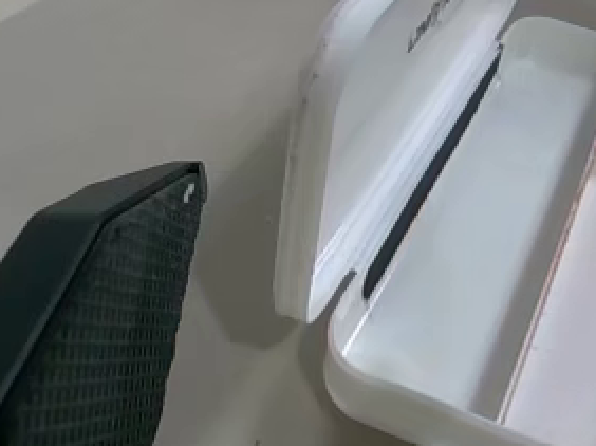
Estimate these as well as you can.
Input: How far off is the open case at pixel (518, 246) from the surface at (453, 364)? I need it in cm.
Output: around 5.0 centimeters
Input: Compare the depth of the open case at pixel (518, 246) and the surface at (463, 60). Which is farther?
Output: the surface at (463, 60)
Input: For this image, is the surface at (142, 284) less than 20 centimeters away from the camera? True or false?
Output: true
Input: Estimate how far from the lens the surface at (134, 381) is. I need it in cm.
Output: around 8.4 centimeters
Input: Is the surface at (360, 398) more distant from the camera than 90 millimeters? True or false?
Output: true
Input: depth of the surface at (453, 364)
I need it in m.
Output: around 0.225 meters
